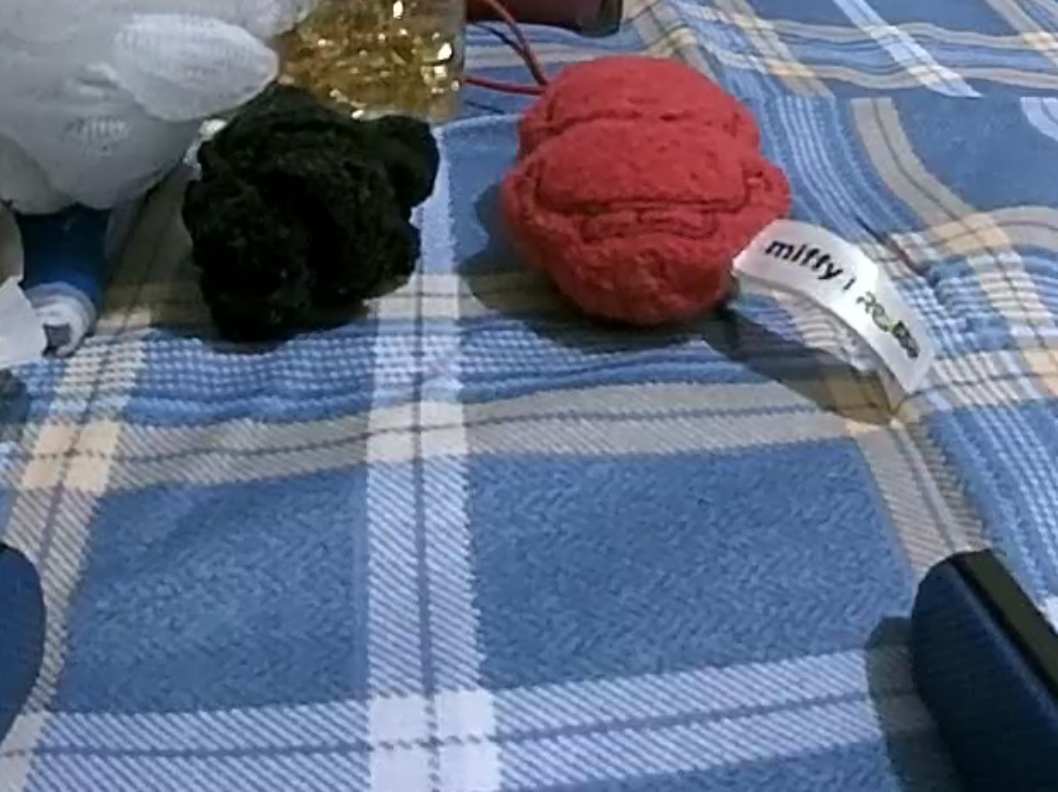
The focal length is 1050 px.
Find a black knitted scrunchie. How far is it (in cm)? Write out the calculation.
Position in the image: (300, 206)
Edge pixels: (184, 196), (417, 248)
Size in the image = √((417 - 184)² + (248 - 196)²) = 239 px
Physical size ≈ 3.5 cm
Distance from the camera = focal length · physical size / size in the image = 1050 · 3.5 / 239 = 15.4 cm
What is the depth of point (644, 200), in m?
0.151
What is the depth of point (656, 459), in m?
0.132
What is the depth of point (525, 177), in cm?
16.4
